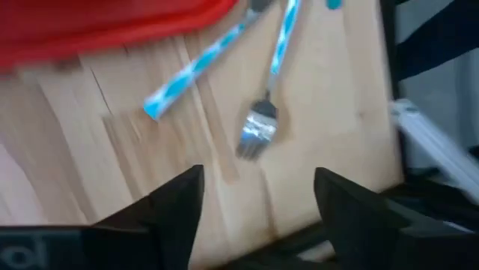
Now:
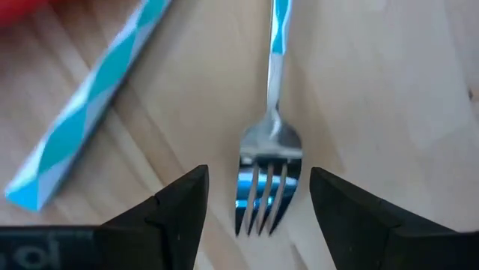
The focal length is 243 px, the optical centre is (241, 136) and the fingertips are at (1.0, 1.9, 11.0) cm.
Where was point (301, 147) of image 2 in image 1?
[276, 118]
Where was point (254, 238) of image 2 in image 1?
[243, 162]
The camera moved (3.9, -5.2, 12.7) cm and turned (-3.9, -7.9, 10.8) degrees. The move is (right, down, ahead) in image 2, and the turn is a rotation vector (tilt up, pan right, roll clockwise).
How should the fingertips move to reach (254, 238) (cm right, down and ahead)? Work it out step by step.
Same point in image 1: (243, 162)
Lens distortion: small
With the camera's turn undone = (243, 162) rotated by (3.9, 7.9, -10.8) degrees = (280, 142)
Shift in y = 142 − 238 = -96 px
Pixels from centre = 142 − 136 = 6 px
Depth = (focal length × move down − pixels from centre × move ahead) / shift = (243 × (-5.2) − 6 × 12.7) / (-96) = (-1263.6 − 76.2) / (-96) = -1339.8 / (-96) = 14.0 cm
Right of the camera = (x − centre x) × depth / focal length = (254 − 241) × 14.0 / 243 = 0.7 cm
Down from the camera = (y − centre y) × depth / focal length = (238 − 136) × 14.0 / 243 = 5.9 cm
Offset = (right, down, depth) − fingertips = (0.7, 5.9, 14.0) − (1.0, 1.9, 11.0) = (-0.3, 4.0, 3.0) cm
Between the fingers? no
